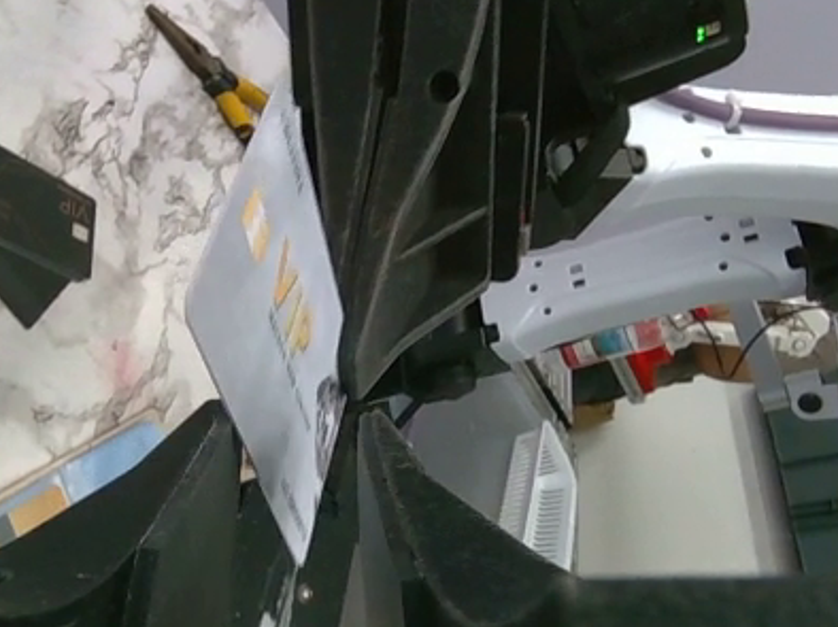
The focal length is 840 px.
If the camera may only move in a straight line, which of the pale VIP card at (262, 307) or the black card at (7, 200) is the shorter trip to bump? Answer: the pale VIP card
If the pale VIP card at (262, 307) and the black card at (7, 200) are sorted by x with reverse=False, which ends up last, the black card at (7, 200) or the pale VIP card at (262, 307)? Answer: the pale VIP card
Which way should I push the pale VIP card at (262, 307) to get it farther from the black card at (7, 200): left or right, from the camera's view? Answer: right
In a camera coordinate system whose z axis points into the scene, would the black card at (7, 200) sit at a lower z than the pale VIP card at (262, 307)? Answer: no
